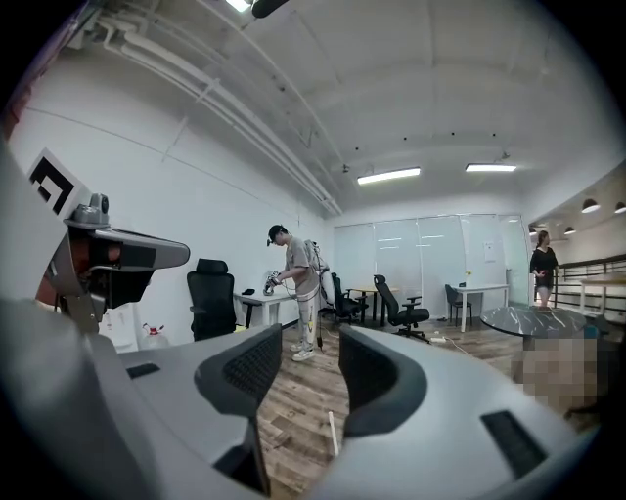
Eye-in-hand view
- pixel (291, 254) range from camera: 5.1 feet.
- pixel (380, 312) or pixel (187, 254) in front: Pixel (187, 254).
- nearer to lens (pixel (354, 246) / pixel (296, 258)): Pixel (296, 258).
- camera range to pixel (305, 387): 3.4 feet.
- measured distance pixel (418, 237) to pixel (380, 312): 6.4 feet.
